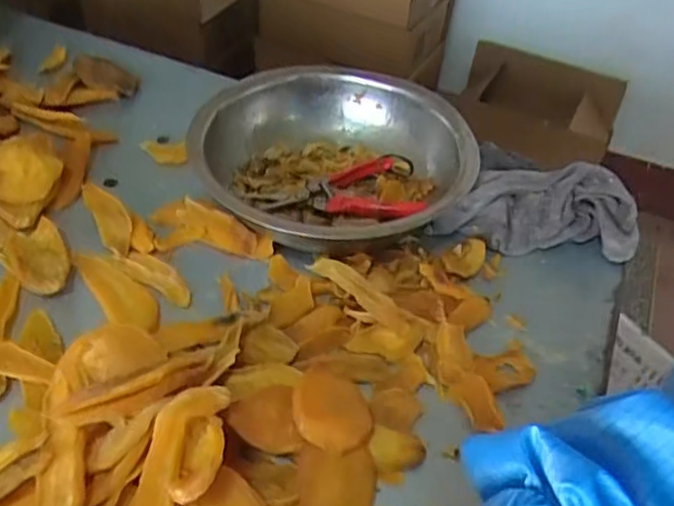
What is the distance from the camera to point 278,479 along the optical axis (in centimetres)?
46.2

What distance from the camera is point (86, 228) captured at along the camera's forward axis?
0.63 metres

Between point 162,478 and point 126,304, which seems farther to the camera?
point 126,304

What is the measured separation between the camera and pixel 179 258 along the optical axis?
61.2cm

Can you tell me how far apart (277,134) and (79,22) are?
1.32 metres

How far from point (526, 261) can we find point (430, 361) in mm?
183

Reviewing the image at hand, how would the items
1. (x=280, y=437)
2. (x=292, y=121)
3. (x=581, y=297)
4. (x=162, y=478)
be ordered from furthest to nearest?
(x=292, y=121)
(x=581, y=297)
(x=280, y=437)
(x=162, y=478)

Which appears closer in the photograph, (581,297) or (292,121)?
(581,297)

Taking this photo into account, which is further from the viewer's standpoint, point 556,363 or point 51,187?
point 51,187

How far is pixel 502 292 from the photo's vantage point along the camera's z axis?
61.6cm

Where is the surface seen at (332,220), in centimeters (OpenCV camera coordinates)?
(-0.5, -3.3, 65.1)

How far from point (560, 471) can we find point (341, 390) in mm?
221

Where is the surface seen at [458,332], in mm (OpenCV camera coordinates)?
(105, 69, 555)

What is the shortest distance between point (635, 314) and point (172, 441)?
1.61m

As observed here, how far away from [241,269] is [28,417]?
0.730ft

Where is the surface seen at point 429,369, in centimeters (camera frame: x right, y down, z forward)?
(7.8, 9.8, 53.8)

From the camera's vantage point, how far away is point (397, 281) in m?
0.60

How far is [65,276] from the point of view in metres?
0.57

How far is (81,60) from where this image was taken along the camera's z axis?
0.81m

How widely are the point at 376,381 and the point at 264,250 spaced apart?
175 millimetres

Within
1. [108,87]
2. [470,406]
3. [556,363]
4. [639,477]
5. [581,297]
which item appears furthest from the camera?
[108,87]

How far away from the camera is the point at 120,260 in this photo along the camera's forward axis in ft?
1.98

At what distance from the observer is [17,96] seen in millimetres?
750
